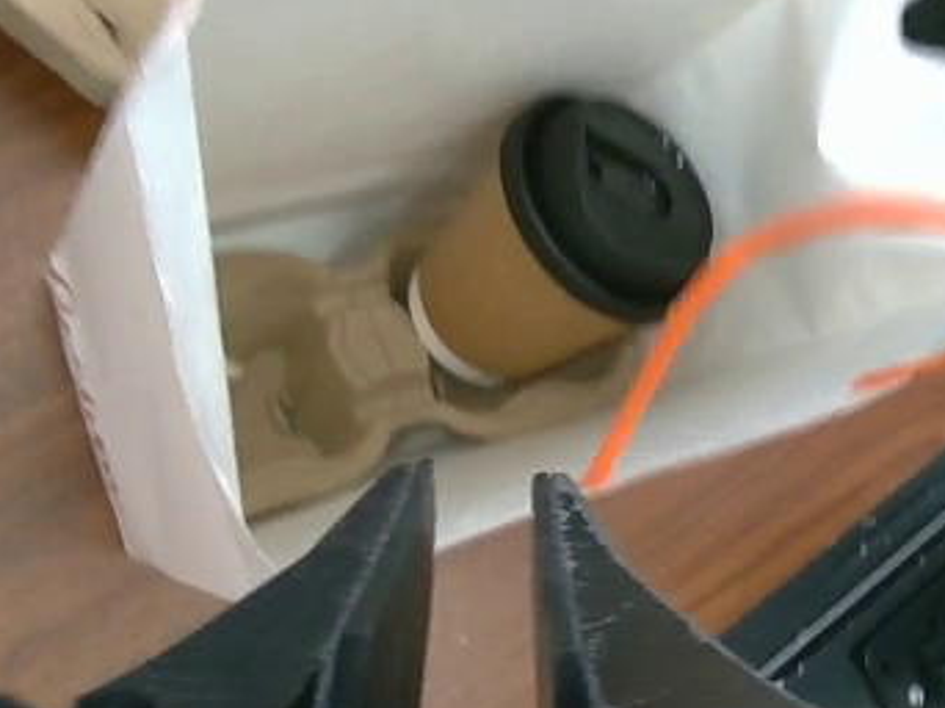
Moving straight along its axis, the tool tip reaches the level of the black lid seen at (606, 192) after 7.5 inches.
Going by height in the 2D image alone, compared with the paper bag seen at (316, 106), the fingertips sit lower.
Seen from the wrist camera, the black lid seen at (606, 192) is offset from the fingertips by 1.2 inches right.
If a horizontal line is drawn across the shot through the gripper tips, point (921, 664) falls below it.
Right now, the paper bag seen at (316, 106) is 7.9 inches from the gripper tips.
